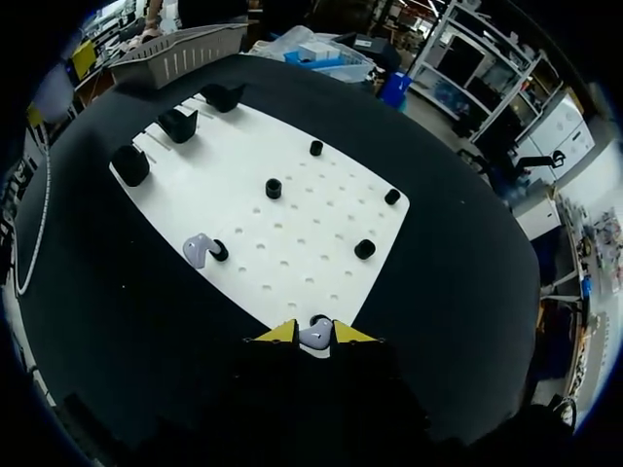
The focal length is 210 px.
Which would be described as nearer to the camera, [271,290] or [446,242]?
[271,290]

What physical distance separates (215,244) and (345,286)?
89 mm

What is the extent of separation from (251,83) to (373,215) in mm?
269

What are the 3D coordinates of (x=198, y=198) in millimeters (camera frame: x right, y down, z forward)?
(-92, -36, 139)

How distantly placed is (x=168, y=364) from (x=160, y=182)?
0.15m

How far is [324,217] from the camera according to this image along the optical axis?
154mm

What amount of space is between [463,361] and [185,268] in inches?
10.29

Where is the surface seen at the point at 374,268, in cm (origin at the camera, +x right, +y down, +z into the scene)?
(4.3, 1.8, 14.7)

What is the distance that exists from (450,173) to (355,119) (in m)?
0.15

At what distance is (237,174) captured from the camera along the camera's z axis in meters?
0.15

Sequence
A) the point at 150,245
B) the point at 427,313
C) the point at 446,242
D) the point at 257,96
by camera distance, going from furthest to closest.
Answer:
the point at 257,96, the point at 446,242, the point at 427,313, the point at 150,245

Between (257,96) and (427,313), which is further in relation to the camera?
(257,96)

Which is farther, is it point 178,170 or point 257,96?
point 257,96

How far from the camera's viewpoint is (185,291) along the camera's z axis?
12.1cm

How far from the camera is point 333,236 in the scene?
0.15m

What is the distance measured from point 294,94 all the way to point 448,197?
9.58 inches

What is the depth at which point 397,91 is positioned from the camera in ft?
2.73

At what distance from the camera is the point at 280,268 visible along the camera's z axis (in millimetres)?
134

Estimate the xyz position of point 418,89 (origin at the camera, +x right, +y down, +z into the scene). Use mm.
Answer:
(1385, -2110, 1930)

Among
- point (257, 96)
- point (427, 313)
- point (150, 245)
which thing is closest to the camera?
point (150, 245)

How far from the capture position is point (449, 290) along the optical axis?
163 mm

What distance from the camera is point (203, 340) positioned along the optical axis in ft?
0.37

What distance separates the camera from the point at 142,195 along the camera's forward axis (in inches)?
5.14
